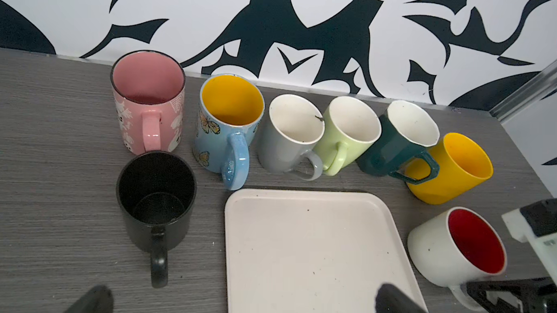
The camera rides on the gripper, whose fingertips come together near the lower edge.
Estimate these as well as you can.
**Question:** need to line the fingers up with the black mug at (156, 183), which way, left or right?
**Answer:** Left.

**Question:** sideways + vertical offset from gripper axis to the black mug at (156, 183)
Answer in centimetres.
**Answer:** Left: 10.6 centimeters, down: 10.8 centimeters.

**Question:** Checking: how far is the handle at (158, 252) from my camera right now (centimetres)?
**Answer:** 26.3 centimeters.

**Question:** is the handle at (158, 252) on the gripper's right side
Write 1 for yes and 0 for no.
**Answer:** 0

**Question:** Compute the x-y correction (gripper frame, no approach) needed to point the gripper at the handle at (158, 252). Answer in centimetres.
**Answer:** Left: 7.6 centimeters, down: 11.5 centimeters.

